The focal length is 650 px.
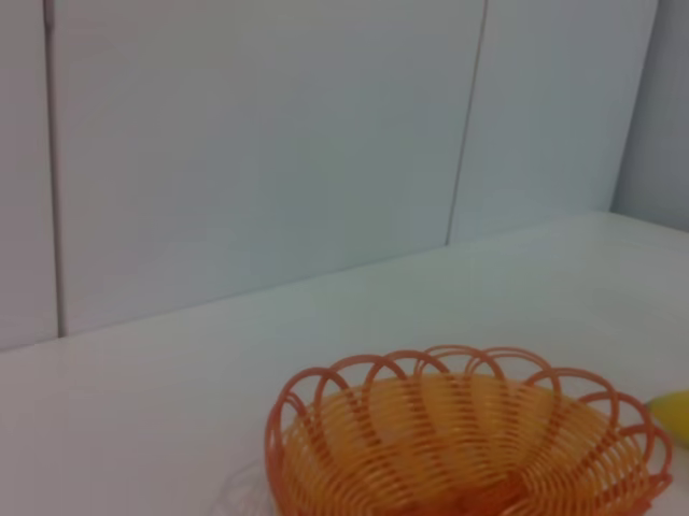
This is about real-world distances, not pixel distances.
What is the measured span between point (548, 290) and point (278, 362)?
0.925 feet

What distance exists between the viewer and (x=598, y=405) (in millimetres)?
395

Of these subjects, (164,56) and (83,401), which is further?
(164,56)

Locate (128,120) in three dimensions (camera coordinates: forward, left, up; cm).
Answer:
(39.2, 12.4, 8.4)

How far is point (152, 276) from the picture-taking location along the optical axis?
0.438 metres

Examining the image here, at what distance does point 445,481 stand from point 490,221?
45.2 cm

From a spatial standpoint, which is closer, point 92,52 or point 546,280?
point 92,52

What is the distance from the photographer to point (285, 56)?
456 mm

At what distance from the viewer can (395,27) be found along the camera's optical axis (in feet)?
1.707

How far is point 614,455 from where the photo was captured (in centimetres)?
30.8

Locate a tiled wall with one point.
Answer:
(268,139)

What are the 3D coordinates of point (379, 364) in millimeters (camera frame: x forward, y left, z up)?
(323, -21, -51)

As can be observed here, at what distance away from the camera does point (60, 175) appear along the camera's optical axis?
0.375 meters

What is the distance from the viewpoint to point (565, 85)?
2.404 ft

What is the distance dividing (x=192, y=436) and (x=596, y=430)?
197 millimetres

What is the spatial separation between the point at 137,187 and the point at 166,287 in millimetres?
75

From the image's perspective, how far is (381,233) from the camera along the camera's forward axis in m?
0.592

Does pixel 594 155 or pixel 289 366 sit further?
pixel 594 155
